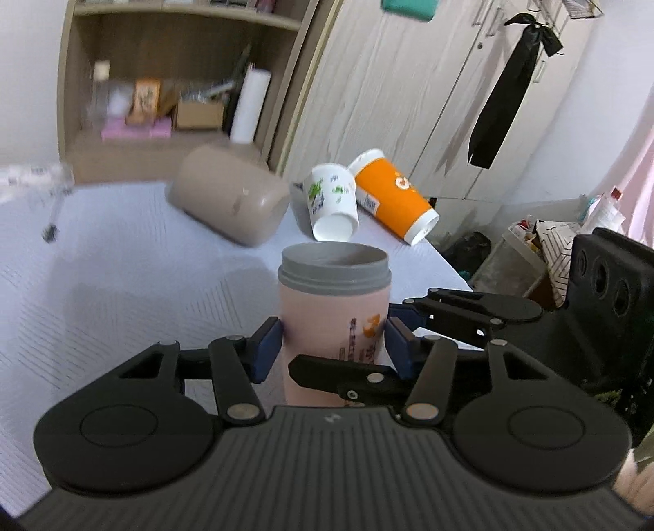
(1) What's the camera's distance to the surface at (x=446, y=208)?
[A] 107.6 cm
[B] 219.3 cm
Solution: A
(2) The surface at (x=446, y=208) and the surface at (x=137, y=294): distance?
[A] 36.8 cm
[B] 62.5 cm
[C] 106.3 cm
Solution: C
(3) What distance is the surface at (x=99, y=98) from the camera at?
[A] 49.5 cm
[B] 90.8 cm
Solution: A
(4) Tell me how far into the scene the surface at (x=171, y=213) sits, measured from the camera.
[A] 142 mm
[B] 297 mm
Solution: B
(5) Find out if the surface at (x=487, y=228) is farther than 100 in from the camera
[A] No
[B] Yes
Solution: A
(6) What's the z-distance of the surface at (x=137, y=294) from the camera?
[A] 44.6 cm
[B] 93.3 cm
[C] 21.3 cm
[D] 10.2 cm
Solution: C
